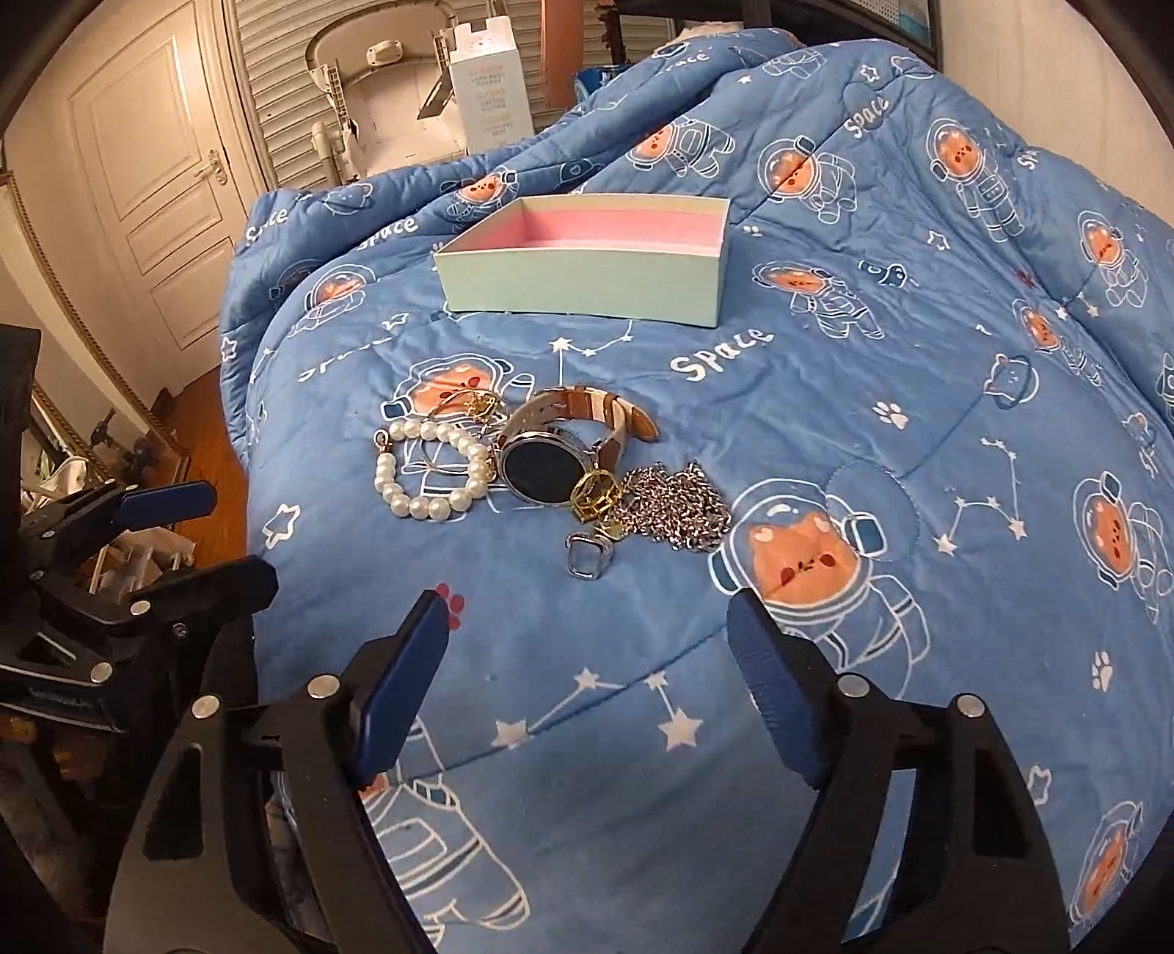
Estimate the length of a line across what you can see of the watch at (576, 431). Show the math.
True span ≈ 6.6 cm
Edges: (508, 486), (620, 397)
Span in the image = sqrt((620 - 508)^2 + (486 - 397)^2) = 143 px
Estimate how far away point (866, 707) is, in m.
0.061
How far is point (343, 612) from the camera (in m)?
0.156
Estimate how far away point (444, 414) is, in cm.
23.3
